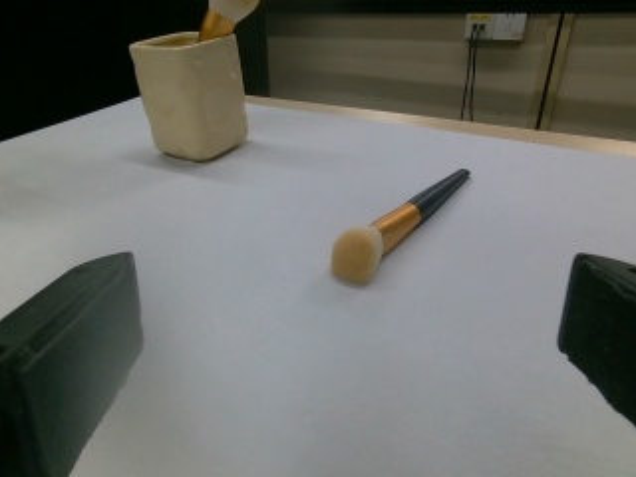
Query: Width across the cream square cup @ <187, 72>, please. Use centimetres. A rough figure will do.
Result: Probably around 10 cm.
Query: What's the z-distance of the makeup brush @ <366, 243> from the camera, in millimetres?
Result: Its depth is about 249 mm.
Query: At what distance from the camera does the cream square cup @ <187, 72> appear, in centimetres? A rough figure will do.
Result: 38 cm.
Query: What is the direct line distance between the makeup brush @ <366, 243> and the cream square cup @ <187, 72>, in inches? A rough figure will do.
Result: Roughly 10 in.
